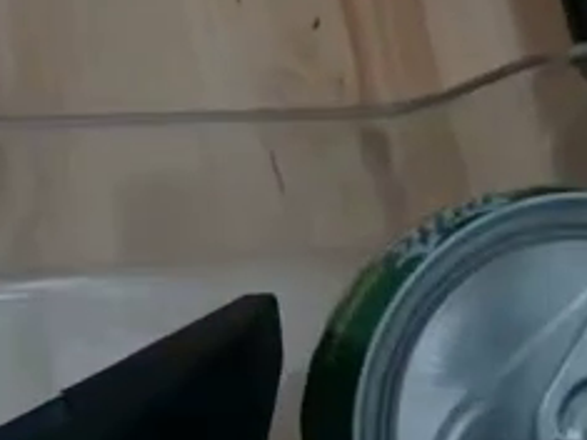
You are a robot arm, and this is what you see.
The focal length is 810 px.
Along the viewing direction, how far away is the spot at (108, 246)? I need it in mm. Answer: 226
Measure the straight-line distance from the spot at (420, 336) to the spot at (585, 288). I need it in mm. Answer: 20
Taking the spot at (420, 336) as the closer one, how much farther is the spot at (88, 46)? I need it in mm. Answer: 149
